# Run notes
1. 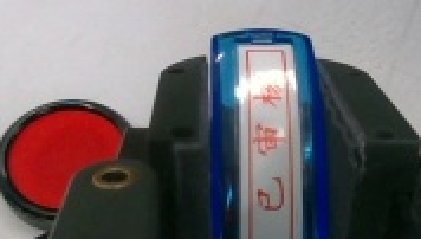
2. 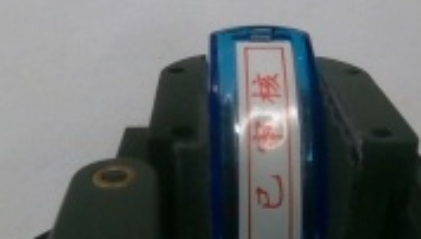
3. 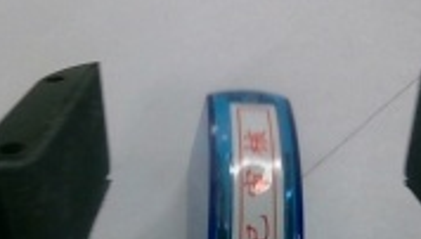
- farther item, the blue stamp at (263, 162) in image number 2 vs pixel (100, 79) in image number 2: pixel (100, 79) in image number 2
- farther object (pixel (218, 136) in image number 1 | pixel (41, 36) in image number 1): pixel (41, 36) in image number 1
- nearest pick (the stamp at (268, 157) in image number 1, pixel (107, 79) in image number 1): stamp at (268, 157) in image number 1
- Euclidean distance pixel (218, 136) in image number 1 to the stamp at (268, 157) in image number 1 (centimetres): 1
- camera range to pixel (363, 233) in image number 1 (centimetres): 9
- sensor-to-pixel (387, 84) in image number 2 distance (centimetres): 17
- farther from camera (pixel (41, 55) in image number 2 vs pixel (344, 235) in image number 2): pixel (41, 55) in image number 2
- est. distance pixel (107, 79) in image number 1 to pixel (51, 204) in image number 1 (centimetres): 9
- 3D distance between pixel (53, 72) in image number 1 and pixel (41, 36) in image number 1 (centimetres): 3
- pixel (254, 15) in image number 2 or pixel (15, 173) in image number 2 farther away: pixel (254, 15) in image number 2
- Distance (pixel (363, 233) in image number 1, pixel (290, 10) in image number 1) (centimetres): 27
